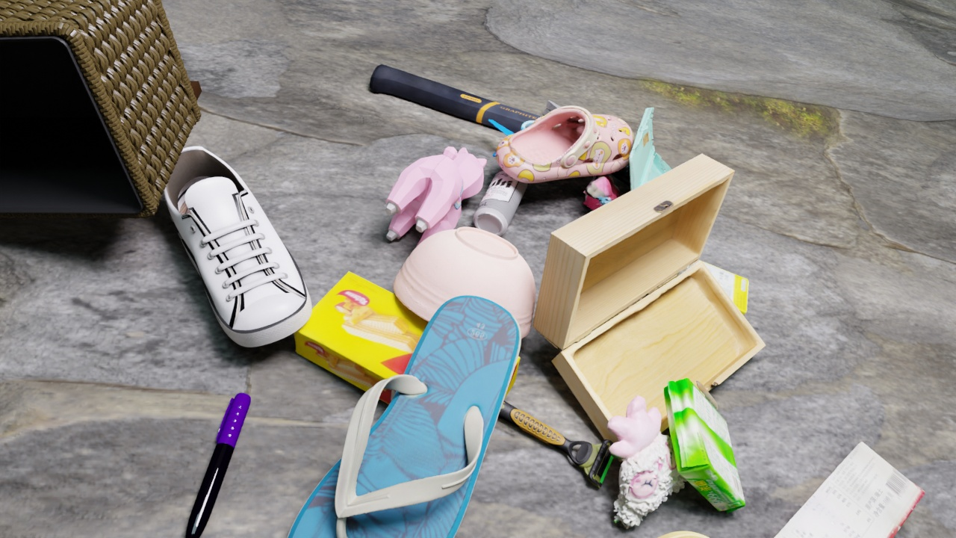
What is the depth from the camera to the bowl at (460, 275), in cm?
69.7
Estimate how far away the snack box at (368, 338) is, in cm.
65.5
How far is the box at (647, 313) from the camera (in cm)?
72.3
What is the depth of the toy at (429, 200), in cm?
79.1
